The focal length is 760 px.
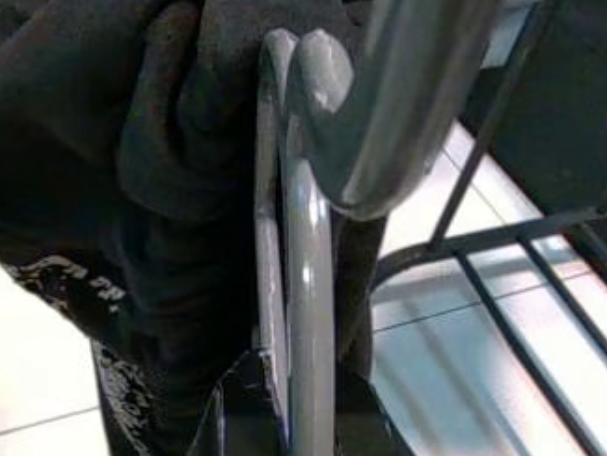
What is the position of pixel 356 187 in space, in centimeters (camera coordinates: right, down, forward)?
(0.4, -0.3, 6.6)

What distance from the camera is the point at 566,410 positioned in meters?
1.034

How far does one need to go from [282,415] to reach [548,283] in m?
1.193

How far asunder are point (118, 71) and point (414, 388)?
3.129ft

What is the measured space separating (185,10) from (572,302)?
1148 millimetres

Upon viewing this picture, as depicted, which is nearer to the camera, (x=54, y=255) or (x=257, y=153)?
(x=257, y=153)

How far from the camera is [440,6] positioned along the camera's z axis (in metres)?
0.066

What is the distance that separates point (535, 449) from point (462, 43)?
1014 millimetres

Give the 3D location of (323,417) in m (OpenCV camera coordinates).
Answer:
(0.002, 0.018, 0.073)

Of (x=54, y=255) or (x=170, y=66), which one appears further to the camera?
(x=54, y=255)

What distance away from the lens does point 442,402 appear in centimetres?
102.0

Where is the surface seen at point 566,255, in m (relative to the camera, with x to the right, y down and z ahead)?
(0.421, 0.046, 1.271)

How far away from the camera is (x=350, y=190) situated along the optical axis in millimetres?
66

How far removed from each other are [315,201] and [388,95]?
13 mm

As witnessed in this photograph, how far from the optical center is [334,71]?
72 millimetres

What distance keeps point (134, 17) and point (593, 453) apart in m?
1.013

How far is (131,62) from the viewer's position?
0.403ft

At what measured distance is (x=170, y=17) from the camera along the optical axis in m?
0.116

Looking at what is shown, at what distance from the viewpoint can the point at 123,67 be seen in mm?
123

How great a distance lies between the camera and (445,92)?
6.9 centimetres
